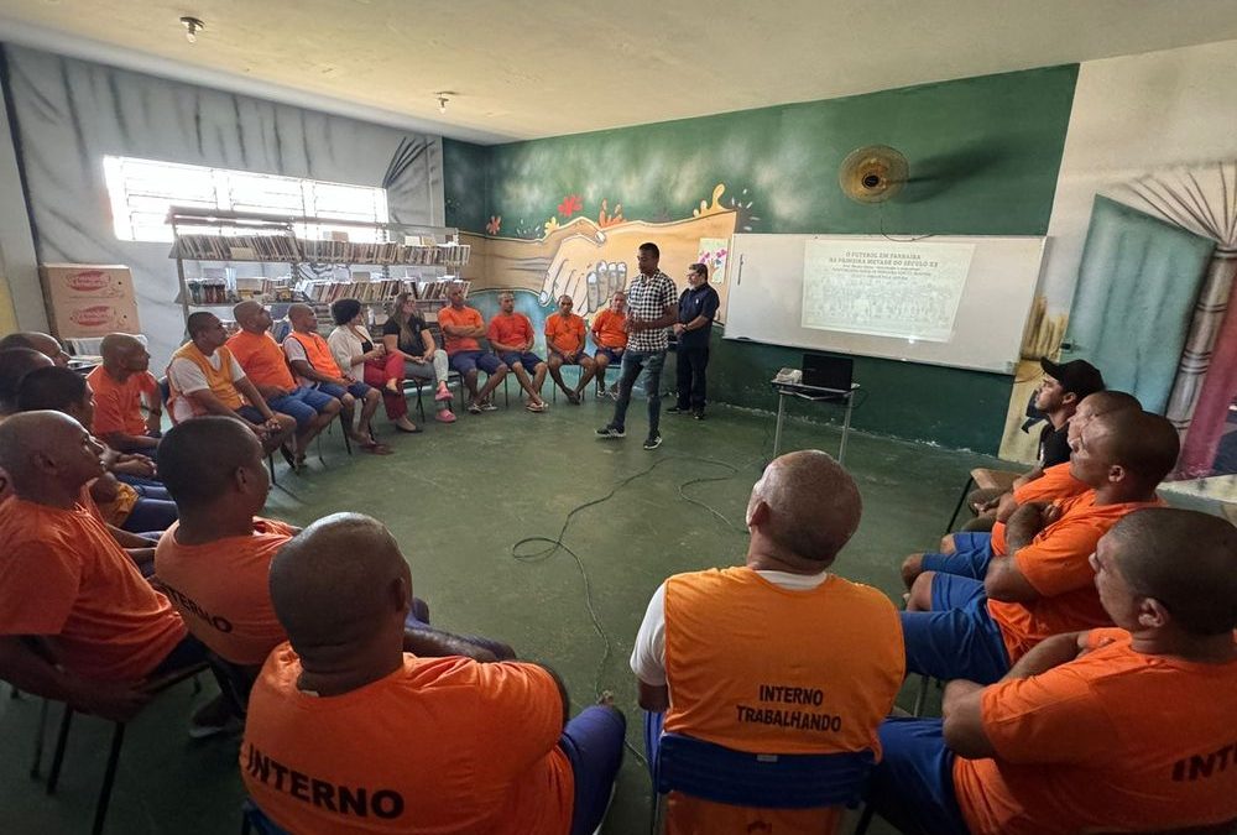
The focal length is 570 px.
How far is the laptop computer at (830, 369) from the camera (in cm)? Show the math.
Edge pixels: (801, 367), (853, 375)
Actual size: about 35.6 cm
Size in pixels = sqrt((853 - 801)^2 + (375 - 367)^2) = 53 px
Distance from the camera = focal length * actual size / size in pixels = 570 * 35.6 / 53 = 382.9 cm
